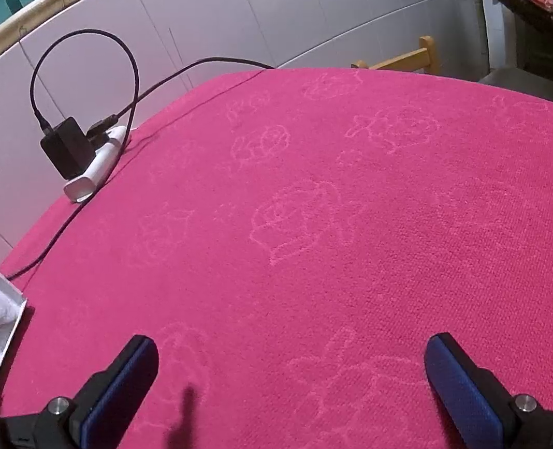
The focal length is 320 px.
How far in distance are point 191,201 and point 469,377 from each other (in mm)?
222

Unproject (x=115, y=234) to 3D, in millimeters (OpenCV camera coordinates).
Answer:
(-145, 7, 262)

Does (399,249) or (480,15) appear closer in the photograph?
(399,249)

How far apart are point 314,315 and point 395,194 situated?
0.086 m

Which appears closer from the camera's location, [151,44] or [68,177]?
[68,177]

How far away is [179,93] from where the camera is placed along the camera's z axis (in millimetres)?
498

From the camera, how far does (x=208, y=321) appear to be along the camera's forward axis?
0.161 metres

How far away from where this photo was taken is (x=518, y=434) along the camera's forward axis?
0.157 ft

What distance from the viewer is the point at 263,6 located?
534 mm

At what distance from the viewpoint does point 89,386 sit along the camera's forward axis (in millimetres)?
71

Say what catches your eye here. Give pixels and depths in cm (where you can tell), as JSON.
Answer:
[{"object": "white power strip", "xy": [100, 167], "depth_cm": 35.6}, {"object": "tiled wall", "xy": [242, 7], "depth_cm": 50.8}, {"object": "pink-clothed table", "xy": [373, 230], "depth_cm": 16.3}, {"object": "white tray", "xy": [12, 301]}]

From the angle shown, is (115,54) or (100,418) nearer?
(100,418)

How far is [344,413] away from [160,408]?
0.301ft

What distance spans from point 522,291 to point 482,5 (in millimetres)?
1716

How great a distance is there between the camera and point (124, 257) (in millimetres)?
231

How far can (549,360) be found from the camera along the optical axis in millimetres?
82

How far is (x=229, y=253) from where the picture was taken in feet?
0.628

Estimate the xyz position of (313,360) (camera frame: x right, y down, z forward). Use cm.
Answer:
(1.5, 5.8, 12.7)
